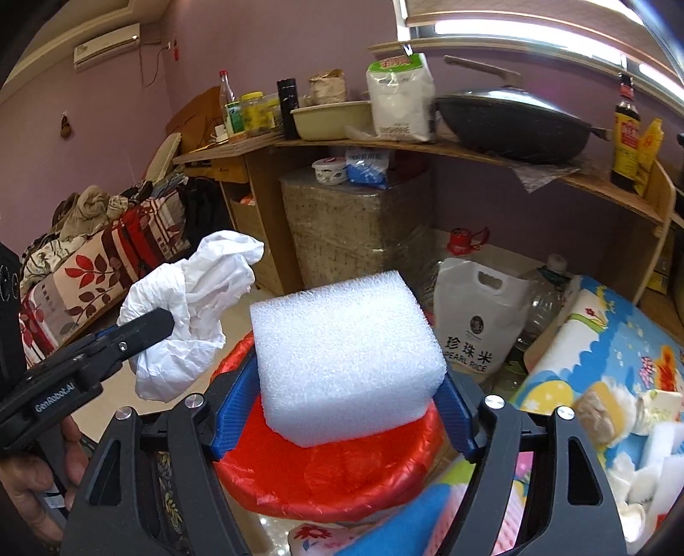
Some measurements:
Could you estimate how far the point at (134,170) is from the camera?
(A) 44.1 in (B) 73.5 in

B

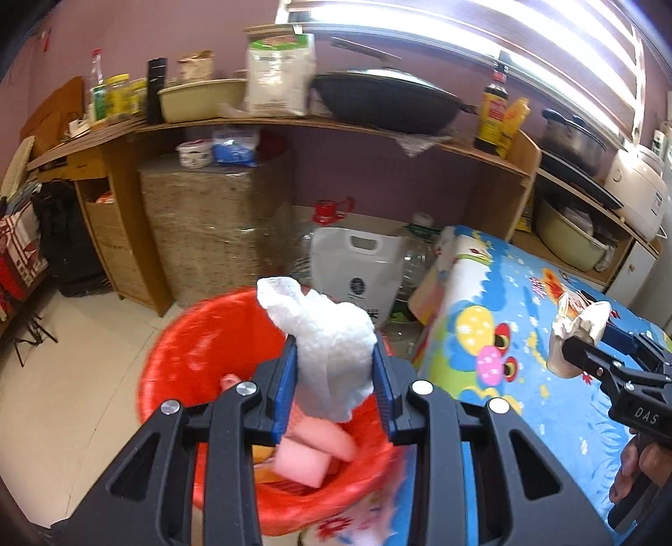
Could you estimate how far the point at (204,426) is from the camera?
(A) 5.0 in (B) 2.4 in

B

